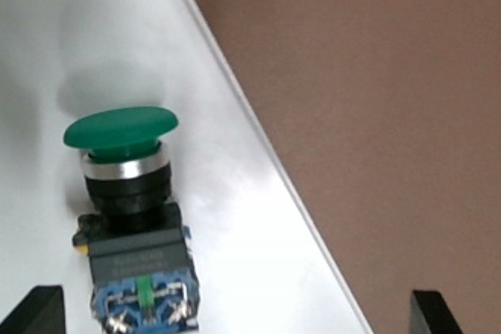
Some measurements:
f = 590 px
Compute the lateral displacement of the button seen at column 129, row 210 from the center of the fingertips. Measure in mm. 47 left
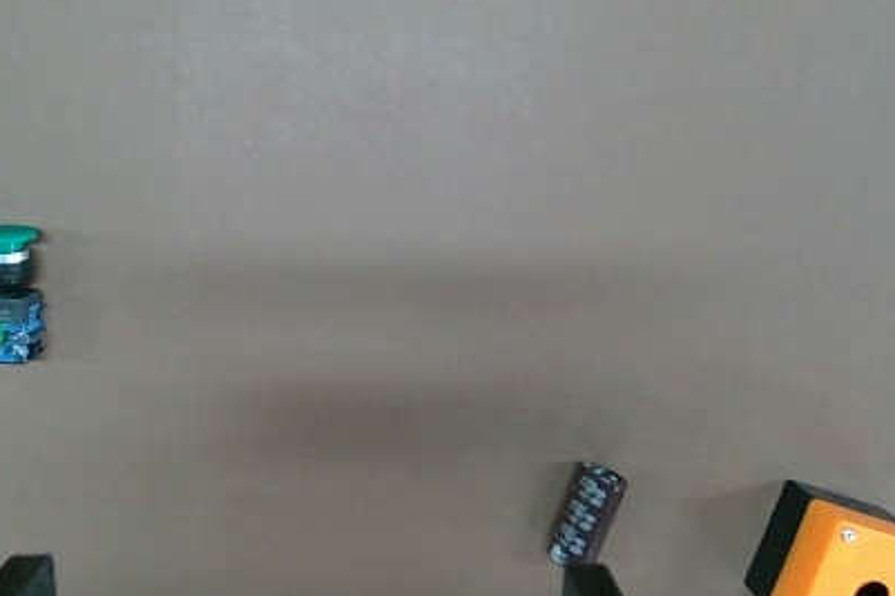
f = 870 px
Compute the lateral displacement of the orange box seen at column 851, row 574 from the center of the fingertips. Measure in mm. 286 right
